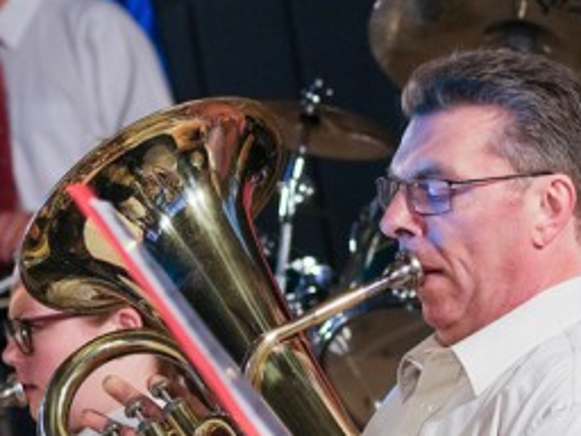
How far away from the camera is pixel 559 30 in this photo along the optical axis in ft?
13.7

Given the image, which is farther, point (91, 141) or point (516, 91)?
point (91, 141)

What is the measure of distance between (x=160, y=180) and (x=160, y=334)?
0.69 ft

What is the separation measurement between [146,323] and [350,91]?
2625mm

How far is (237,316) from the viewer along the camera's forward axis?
2.50 metres

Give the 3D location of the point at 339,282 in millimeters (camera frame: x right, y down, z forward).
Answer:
(111, 147, 4335)

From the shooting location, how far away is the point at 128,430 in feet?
8.80

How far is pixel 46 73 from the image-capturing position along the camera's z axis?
5.34 m

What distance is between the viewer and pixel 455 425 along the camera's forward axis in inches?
96.1

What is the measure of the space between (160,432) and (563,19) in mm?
1911

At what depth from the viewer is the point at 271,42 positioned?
5.52 metres

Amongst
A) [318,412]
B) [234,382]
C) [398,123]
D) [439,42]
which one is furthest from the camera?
[398,123]

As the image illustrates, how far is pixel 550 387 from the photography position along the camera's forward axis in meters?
2.30

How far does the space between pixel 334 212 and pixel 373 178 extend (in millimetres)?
187

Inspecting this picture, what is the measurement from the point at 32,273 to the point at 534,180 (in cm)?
74

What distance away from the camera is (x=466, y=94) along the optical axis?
2.66 m

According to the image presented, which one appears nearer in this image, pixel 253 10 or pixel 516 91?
pixel 516 91

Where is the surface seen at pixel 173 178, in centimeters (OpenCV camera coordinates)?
(-16, -5, 260)

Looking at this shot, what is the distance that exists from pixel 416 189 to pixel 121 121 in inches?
108

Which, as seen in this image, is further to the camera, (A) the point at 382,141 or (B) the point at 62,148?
(B) the point at 62,148

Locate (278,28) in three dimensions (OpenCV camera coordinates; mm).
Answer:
(-35, -545, 5508)

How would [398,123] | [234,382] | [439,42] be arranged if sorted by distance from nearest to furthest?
[234,382] < [439,42] < [398,123]

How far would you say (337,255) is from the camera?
5.33 m
